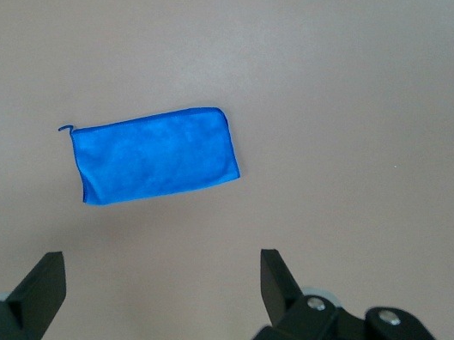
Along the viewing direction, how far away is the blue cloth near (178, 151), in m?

Close to 0.62 m.

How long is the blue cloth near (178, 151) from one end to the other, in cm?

29 cm.

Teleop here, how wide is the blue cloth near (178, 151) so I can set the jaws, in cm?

Close to 15 cm.

